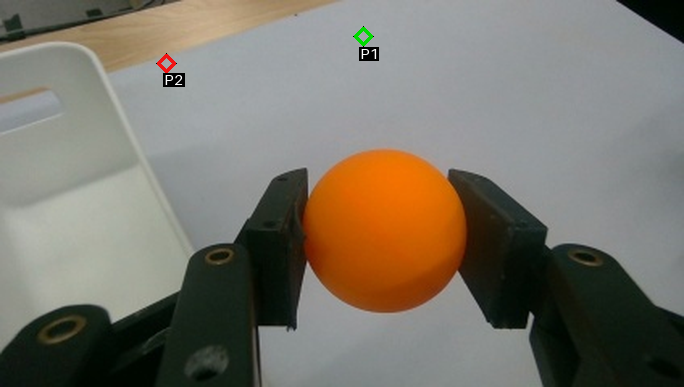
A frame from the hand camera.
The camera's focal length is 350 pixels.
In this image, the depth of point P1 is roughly fourteen inches.
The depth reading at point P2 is thirteen inches.
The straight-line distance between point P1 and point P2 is eight inches.
